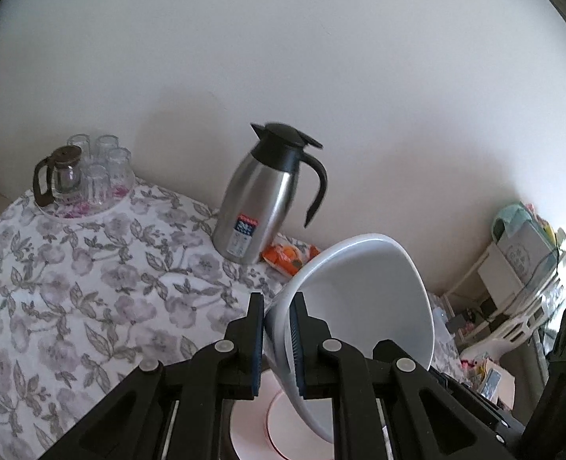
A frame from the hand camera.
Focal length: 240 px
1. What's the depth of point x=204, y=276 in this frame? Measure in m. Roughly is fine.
0.42 metres
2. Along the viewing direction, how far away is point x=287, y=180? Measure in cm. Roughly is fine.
40 centimetres
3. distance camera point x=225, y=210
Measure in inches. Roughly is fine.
17 inches
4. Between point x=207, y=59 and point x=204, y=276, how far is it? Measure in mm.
451 millimetres
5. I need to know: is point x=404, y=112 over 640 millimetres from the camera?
No
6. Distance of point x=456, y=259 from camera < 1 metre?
Yes
